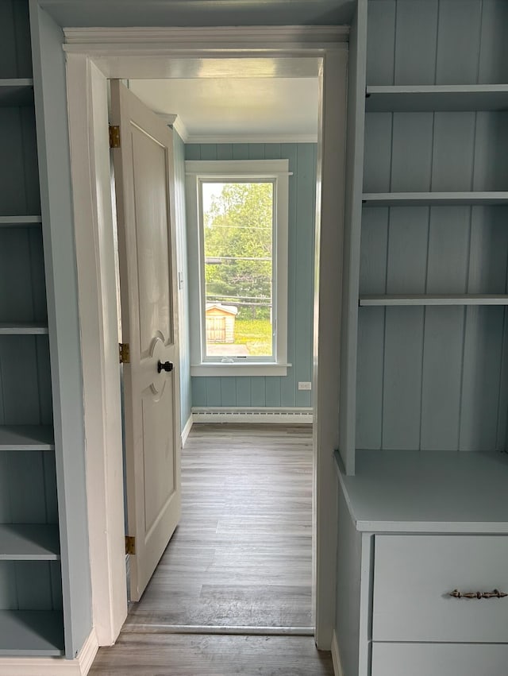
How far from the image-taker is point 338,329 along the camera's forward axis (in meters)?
1.85

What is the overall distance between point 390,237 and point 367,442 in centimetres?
76

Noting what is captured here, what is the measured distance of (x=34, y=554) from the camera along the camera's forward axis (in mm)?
1770

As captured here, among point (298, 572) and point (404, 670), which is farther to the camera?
point (298, 572)

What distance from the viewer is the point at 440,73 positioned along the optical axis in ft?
5.62

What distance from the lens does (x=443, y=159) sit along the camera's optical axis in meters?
1.76

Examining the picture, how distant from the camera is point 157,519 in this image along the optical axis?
2.58m

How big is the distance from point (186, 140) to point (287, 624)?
13.0 feet

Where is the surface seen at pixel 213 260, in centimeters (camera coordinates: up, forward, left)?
(75, 485, 39)

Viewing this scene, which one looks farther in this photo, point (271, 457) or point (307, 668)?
point (271, 457)

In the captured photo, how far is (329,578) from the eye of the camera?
1.96 m

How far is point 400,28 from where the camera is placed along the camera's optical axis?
170 centimetres

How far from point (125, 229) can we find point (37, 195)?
14.4 inches

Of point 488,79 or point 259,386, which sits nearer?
point 488,79

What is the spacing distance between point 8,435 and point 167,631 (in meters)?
1.07

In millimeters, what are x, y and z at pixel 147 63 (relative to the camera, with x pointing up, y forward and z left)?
(973, 1784, 378)

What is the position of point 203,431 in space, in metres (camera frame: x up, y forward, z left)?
(-0.88, 4.75, 0.48)

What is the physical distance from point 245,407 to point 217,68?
11.7ft

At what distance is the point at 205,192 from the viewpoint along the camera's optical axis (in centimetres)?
475

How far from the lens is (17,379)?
6.30 feet

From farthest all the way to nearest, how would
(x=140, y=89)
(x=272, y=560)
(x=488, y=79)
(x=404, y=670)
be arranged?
(x=140, y=89)
(x=272, y=560)
(x=488, y=79)
(x=404, y=670)

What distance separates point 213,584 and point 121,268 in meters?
1.57

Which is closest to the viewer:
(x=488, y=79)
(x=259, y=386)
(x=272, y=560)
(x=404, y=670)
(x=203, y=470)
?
(x=404, y=670)
